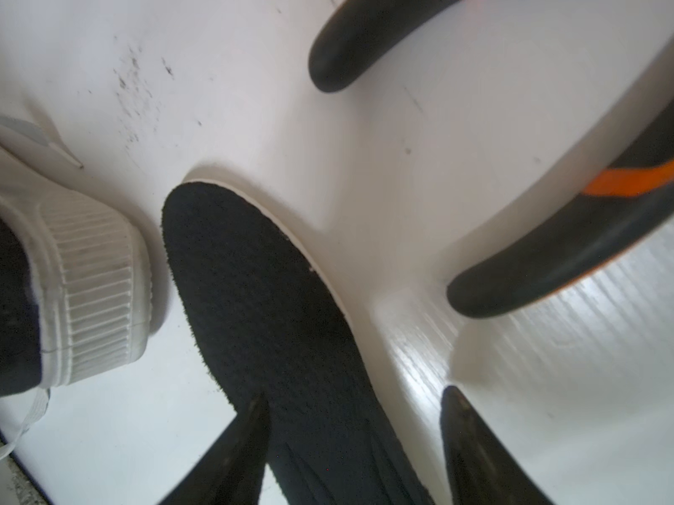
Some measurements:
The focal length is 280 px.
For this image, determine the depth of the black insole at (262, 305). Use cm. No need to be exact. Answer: Estimated at 12 centimetres.
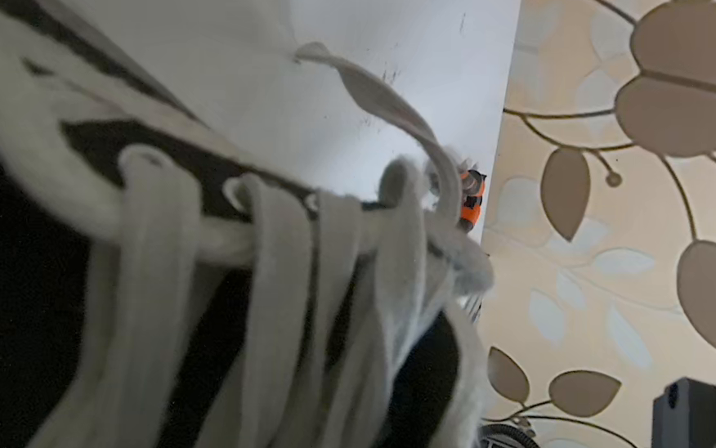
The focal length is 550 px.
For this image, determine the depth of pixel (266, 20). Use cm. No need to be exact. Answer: Estimated at 17 centimetres.
